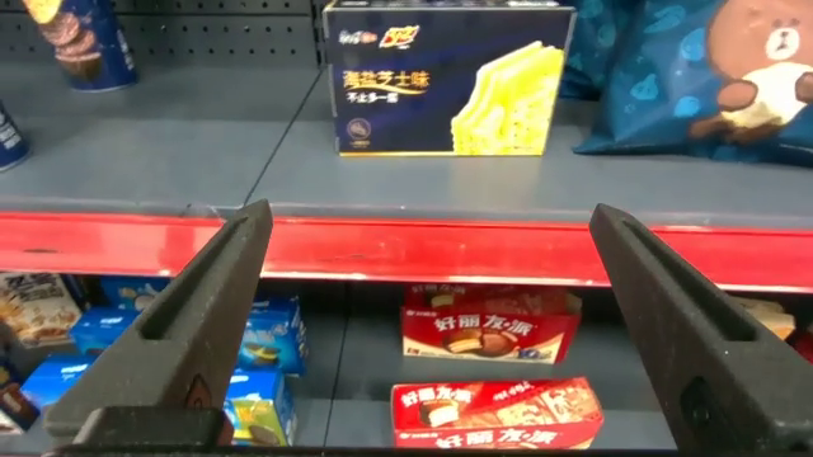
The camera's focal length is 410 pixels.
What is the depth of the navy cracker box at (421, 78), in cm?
29.4
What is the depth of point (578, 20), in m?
0.397
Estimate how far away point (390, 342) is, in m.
0.685
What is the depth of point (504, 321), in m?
0.611
